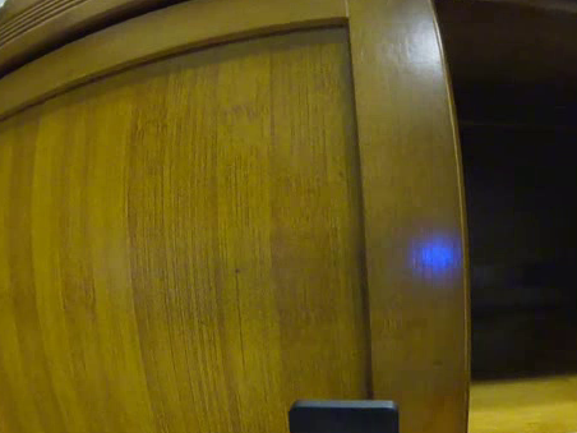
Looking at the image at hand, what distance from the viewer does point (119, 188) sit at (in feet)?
0.48

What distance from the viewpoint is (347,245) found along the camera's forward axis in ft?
0.41

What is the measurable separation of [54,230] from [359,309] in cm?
13.1

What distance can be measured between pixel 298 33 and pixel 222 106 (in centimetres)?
3.9

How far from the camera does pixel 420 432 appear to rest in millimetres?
107

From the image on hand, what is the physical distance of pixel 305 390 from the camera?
0.12 meters

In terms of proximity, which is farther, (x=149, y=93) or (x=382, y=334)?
(x=149, y=93)

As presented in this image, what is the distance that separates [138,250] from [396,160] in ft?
0.31

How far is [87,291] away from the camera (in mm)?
149

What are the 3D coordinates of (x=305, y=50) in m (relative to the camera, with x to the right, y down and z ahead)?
(0.004, -0.067, 0.133)

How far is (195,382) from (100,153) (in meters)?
0.11

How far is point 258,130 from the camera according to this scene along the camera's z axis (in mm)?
134

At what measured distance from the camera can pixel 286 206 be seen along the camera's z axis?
0.427 ft

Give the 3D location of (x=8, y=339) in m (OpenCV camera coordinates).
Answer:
(-0.144, 0.057, 0.162)

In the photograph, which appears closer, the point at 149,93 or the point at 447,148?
the point at 447,148

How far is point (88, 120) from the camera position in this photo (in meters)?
0.15

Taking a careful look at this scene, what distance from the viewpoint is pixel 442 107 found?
115mm

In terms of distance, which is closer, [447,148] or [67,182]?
[447,148]

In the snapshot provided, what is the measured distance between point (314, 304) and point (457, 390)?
55mm

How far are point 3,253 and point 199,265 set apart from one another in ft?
0.37

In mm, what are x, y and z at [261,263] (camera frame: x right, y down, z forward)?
(-9, 17, 131)
